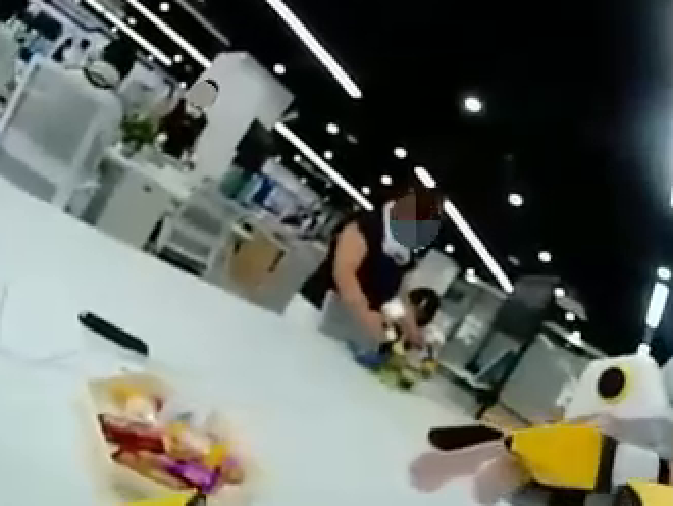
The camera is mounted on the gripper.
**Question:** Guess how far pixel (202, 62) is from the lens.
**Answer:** About 5786 millimetres.

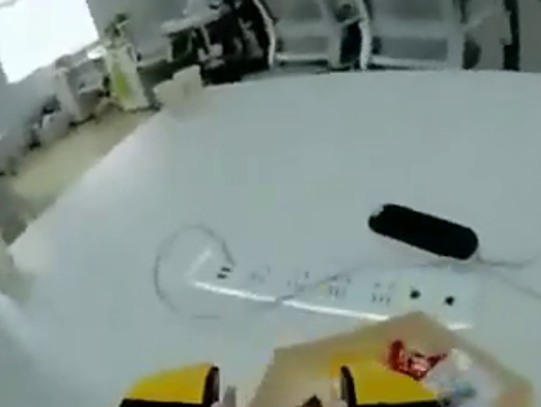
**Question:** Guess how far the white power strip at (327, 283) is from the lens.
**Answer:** About 344 millimetres.

